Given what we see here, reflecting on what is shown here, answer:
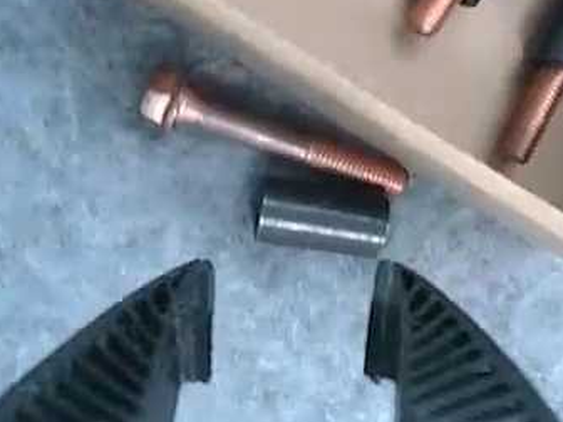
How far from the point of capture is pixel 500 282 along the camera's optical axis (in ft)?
0.723

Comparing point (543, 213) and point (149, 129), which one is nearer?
point (543, 213)

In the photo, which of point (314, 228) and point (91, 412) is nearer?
point (91, 412)

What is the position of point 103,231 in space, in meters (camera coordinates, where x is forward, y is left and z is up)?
(0.208, 0.049, -0.006)

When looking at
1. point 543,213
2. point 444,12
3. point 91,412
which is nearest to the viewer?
point 91,412

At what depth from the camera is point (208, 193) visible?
21.0cm

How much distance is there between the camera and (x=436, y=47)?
0.211m

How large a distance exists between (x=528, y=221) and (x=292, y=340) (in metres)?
0.076

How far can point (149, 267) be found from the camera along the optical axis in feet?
0.691

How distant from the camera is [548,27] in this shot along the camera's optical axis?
204mm

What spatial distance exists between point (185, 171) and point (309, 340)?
59 mm

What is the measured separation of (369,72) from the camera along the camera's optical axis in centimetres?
20.9

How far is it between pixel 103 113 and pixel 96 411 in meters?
0.124

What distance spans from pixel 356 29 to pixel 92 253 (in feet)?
0.314

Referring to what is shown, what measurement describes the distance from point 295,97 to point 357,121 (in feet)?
0.128

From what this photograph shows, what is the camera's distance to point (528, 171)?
216mm

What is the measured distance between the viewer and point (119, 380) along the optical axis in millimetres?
99

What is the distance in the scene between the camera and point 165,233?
210mm

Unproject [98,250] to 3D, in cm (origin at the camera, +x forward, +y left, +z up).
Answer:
(20.8, 5.0, -1.1)

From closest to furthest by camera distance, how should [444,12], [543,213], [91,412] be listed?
[91,412] → [543,213] → [444,12]

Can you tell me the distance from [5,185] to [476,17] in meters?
0.138

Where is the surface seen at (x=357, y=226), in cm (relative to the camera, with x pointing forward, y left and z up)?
(20.3, -2.0, -0.4)

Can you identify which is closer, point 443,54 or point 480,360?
point 480,360
